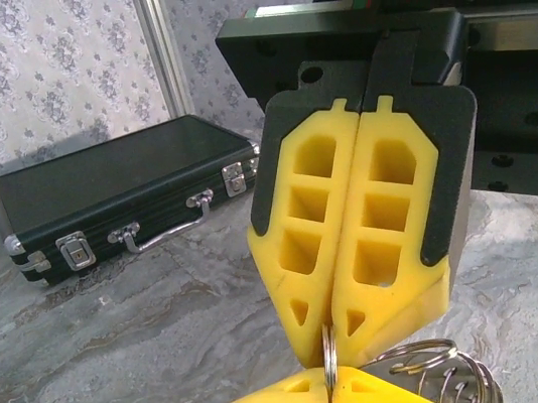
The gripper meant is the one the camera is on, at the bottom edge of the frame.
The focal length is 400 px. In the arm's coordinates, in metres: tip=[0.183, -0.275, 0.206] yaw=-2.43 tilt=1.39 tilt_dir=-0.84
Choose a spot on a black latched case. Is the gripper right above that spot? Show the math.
Black latched case: at (128, 191)
Going straight down, the gripper lands at: (327, 391)
Error right in the image ≈ -0.231 m
Error up in the image ≈ 0.329 m
Image right, in the arm's axes = (cos(yaw), sin(yaw)) = (cos(-2.43), sin(-2.43)) = (-0.757, -0.653)
Image up, in the arm's axes = (-sin(yaw), cos(yaw)) = (0.653, -0.757)
Move = error right × image right + error up × image up = -0.231 × (-0.757, -0.653) + 0.329 × (0.653, -0.757) = (0.390, -0.098) m
Target = tip + move = (0.183, -0.275) + (0.390, -0.098) = (0.573, -0.373) m
Length of the move = √(0.390² + (-0.098)²) = 0.402 m
Lined up (within 0.02 m)? 0.402 ≥ 0.02, so no
